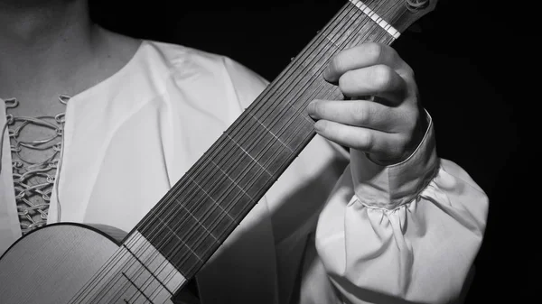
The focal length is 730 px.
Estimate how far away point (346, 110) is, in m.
0.563
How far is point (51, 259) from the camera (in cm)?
62.1
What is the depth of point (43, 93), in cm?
76.9
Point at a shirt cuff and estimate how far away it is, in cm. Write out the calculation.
Position in the image: (395, 175)
Edge pixels: (356, 194), (435, 154)
Span in the image = √((435 − 356)² + (194 − 154)²) = 89 px
Actual span ≈ 7.5 cm
Depth = focal length × actual span ÷ span in the image = 730 × 7.5 ÷ 89 = 61.5 cm
